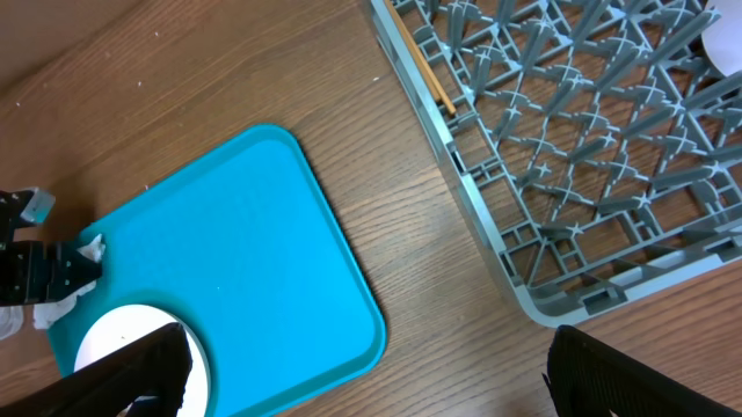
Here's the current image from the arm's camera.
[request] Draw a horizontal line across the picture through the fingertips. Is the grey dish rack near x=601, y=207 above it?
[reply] yep
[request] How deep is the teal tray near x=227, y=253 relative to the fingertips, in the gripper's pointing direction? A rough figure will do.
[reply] 0.31m
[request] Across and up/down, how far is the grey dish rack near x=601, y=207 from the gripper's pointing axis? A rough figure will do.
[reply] 0.22m to the right, 0.08m down
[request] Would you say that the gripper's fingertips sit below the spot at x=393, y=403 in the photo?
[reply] nope
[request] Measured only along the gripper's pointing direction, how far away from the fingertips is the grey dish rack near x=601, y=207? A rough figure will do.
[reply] 0.25m
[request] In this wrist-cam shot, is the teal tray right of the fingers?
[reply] nope
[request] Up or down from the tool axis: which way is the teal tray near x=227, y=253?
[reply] down
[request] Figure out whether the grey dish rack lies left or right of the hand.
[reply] right
